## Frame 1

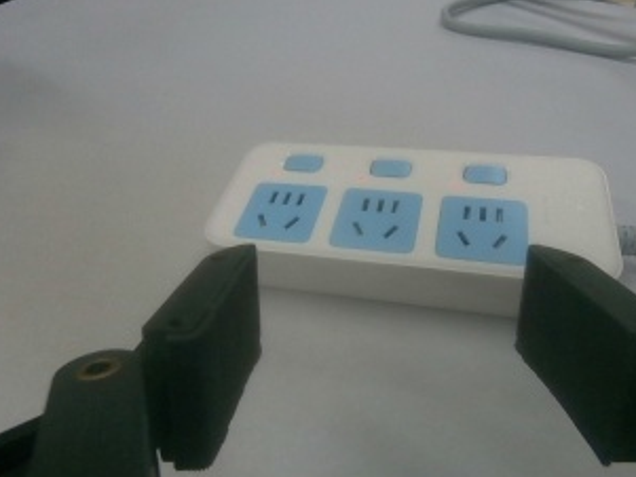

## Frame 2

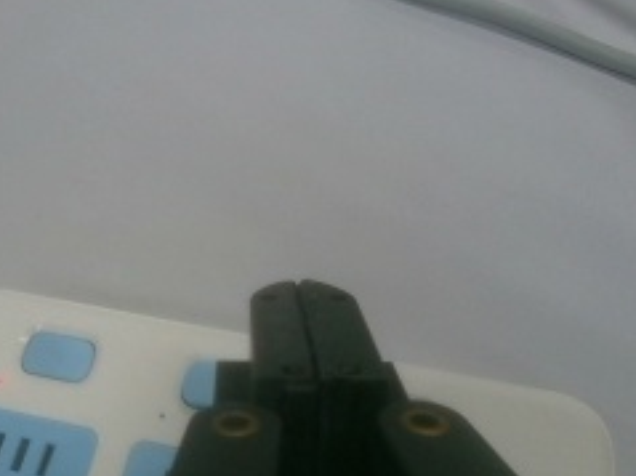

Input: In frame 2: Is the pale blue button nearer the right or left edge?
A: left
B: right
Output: A
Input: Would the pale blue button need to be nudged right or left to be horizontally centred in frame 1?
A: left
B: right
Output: A
